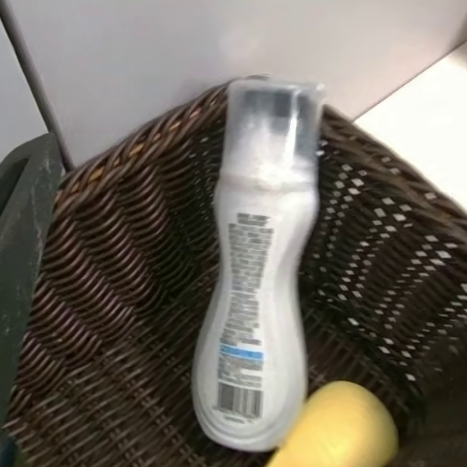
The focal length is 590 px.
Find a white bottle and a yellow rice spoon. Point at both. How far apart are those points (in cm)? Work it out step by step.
White bottle: pixel (256, 297), depth ≈ 24.6 cm
Yellow rice spoon: pixel (341, 434), depth ≈ 26.4 cm
Difference in the image plane ≈ 7.7 cm
Depth difference = 26.4 − 24.6 = 1.8 cm
Straight-line distance = √(difference in the image plane² + depth difference²) = √(7.7² + 1.8²) = 7.9 cm
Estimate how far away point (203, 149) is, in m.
0.280
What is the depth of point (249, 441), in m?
0.243
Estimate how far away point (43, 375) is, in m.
0.285
